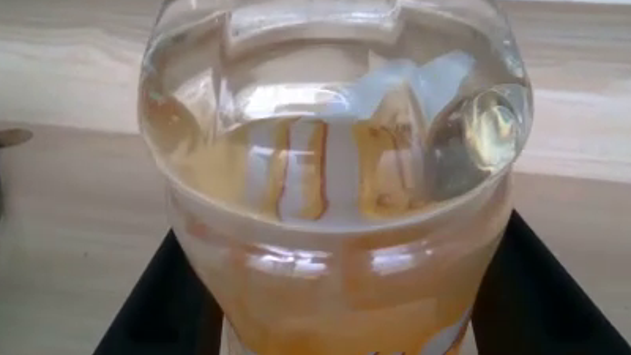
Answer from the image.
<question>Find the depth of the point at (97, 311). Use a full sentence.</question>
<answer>The point at (97, 311) lies at roughly 28.8 centimeters from the camera.</answer>
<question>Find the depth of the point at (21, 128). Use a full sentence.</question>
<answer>The point at (21, 128) lies at roughly 52.1 centimeters from the camera.</answer>
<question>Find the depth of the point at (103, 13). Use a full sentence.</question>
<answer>The point at (103, 13) lies at roughly 45.5 centimeters from the camera.</answer>
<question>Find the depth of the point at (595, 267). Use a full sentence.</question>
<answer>The point at (595, 267) lies at roughly 33.0 centimeters from the camera.</answer>
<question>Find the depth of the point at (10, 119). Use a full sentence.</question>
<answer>The point at (10, 119) lies at roughly 53.8 centimeters from the camera.</answer>
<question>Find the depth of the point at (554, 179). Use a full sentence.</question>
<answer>The point at (554, 179) lies at roughly 42.7 centimeters from the camera.</answer>
